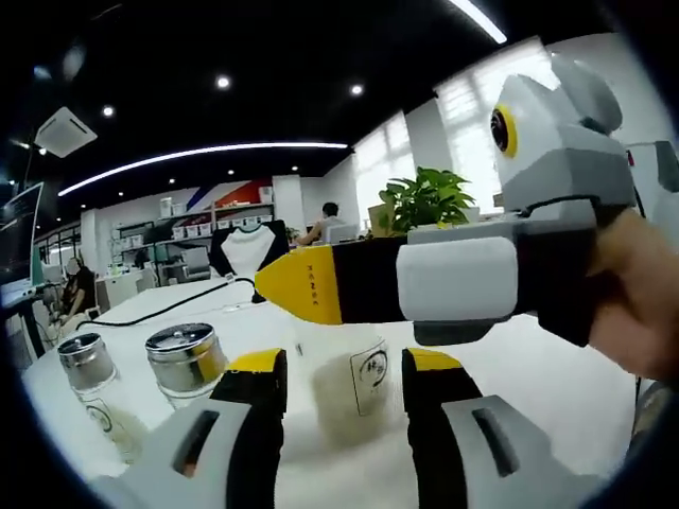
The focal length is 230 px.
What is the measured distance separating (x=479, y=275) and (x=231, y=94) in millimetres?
3358

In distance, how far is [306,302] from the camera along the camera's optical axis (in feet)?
0.233

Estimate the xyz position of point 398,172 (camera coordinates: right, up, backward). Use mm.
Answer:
(774, 1219, -3143)

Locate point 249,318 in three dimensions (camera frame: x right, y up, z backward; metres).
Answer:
(-0.175, -0.117, -0.364)

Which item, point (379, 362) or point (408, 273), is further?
point (379, 362)

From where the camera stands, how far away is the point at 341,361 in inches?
3.98

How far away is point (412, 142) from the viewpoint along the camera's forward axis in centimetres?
272.7

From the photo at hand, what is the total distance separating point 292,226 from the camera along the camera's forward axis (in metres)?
4.903

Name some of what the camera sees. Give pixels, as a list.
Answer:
- clear glass seasoning bottle [344, 387]
- white table [552, 398]

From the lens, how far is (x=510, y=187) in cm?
9.0

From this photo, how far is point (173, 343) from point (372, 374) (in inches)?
4.03

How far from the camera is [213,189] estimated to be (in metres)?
4.418

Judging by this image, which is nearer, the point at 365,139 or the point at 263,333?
the point at 263,333

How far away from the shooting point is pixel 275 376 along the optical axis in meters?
0.080

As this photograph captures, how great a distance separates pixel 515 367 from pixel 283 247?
109.7 cm

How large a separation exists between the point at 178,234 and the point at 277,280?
5219 mm

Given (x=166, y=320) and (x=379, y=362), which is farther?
(x=166, y=320)

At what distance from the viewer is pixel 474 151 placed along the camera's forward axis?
6.409 ft
